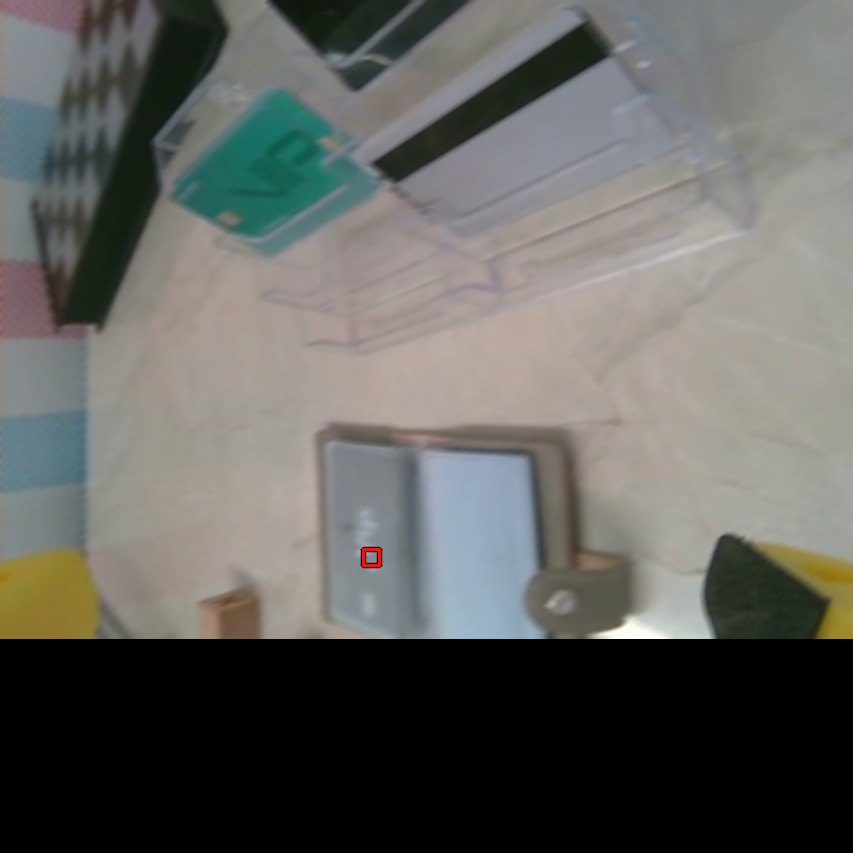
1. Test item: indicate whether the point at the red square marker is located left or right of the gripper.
left
